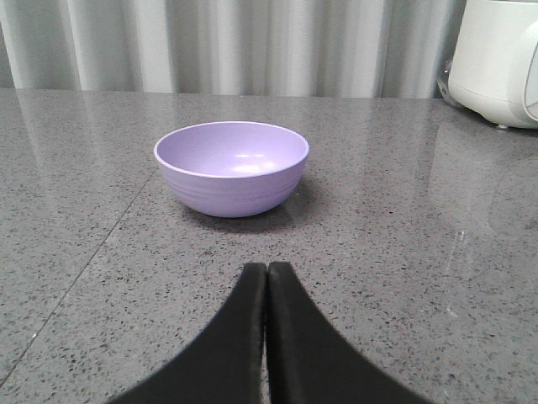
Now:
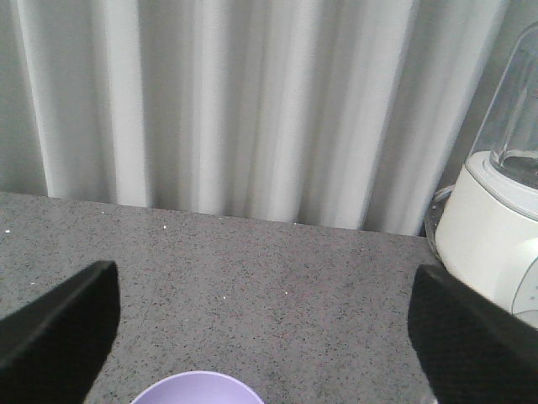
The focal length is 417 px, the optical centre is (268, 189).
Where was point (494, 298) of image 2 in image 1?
[508, 97]
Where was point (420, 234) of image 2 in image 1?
[435, 96]
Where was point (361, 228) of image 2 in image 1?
[377, 98]
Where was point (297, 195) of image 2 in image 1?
[312, 68]
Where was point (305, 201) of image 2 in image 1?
[321, 78]
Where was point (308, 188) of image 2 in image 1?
[323, 63]
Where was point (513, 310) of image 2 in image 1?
[527, 102]
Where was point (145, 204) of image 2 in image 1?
[170, 91]
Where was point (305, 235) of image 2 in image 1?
[323, 102]
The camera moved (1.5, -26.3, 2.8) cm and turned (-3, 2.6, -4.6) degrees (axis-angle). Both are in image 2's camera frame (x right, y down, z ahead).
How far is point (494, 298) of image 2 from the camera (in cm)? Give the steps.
In image 1: (508, 97)
Lens distortion: small
Corrected for the turn = (508, 97) rotated by (3, -2.6, 4.6) degrees = (493, 95)
Parallax in y = 95 − 298 = -203 px
Pixels from centre = 95 − 189 = -94 px
Depth = (focal length × move down − pixels from centre × move ahead) ÷ parallax = (417 × (-26.3) − (-94) × 2.8) ÷ (-203) = (-10967.1 − (-263.2)) ÷ (-203) = -10703.9 ÷ (-203) = 52.7 cm
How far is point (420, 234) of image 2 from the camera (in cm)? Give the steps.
In image 1: (435, 96)
Lens distortion: small
Corrected for the turn = (435, 96) rotated by (3, -2.6, 4.6) degrees = (423, 88)
Parallax in y = 88 − 234 = -146 px
Pixels from centre = 88 − 189 = -101 px
Depth = (focal length × move down − pixels from centre × move ahead) ÷ parallax = (417 × (-26.3) − (-101) × 2.8) ÷ (-146) = (-10967.1 − (-282.8)) ÷ (-146) = -10684.3 ÷ (-146) = 73.2 cm
